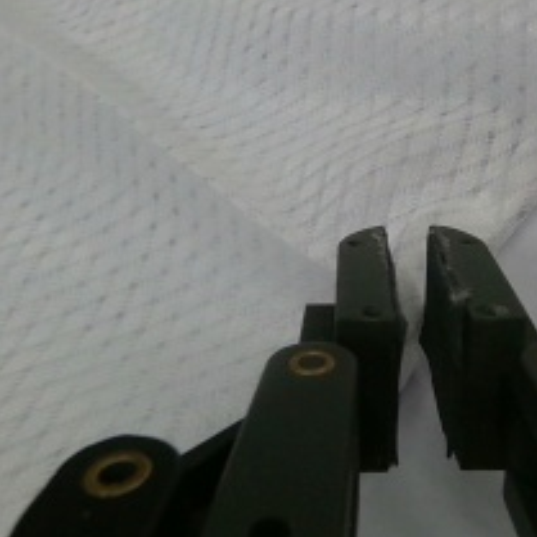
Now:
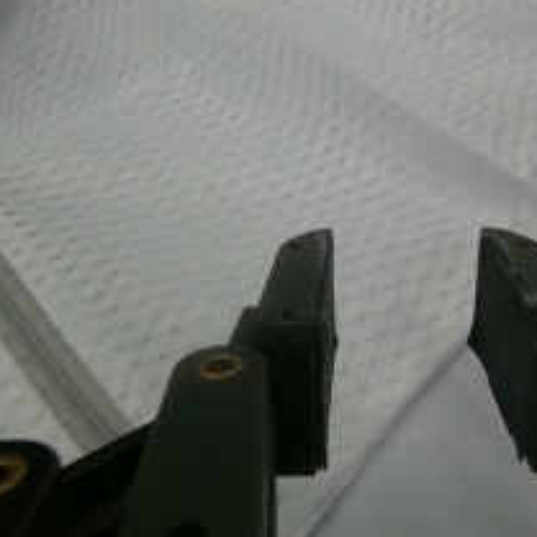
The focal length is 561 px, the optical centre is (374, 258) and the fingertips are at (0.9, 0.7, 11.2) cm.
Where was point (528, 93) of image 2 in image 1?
[382, 161]
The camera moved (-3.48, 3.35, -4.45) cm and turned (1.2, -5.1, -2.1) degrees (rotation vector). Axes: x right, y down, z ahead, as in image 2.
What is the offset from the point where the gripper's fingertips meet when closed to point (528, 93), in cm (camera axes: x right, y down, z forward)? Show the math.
Match in image 1: (382, 161)
Lens distortion: small
Without the rotation = (382, 161) rotated by (-1.2, 5.1, 2.1) degrees = (435, 174)
Shift in x = 435 - 528 = -93 px
Pixels from centre = 435 - 374 = 61 px
Depth = (focal length * move right - pixels from centre * move ahead) / shift = (561 * (-3.48) - 61 * (-4.45)) / (-93) = (-1952.28 - (-271.45)) / (-93) = -1680.83 / (-93) = 18.1 cm
Right of the camera = (x - centre x) * depth / focal length = (528 - 374) * 18.1 / 561 = 5.0 cm
Down from the camera = (y - centre y) * depth / focal length = (93 - 258) * 18.1 / 561 = -5.3 cm
Offset = (right, down, depth) - fingertips = (5.0, -5.3, 18.1) - (0.9, 0.7, 11.2) = (4.1, -6.0, 6.9) cm
Between the fingers? no
